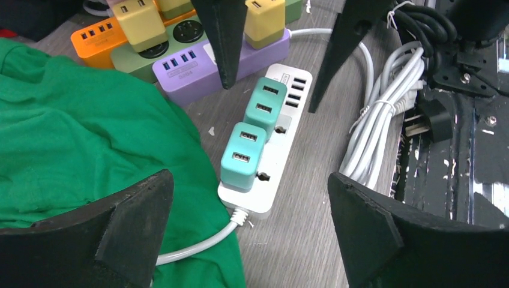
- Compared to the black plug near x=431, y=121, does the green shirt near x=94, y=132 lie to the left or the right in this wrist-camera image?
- left
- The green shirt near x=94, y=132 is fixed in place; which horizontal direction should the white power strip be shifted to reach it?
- left
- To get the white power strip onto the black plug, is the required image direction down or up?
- up
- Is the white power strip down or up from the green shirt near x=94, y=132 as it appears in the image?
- down
